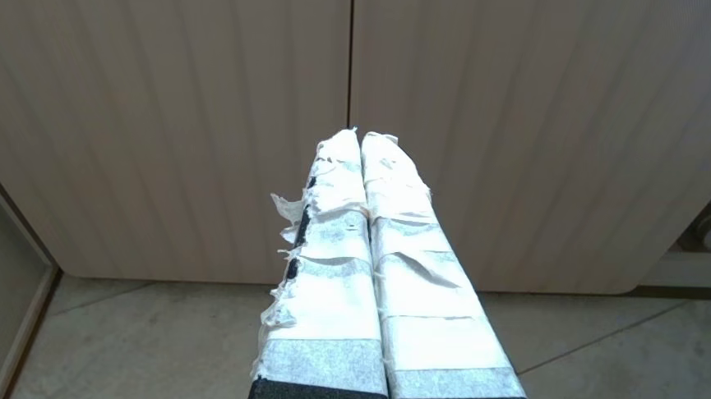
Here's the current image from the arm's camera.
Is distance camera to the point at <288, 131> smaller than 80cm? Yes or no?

yes

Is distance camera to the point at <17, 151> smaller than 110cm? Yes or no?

yes

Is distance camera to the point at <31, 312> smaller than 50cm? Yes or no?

no

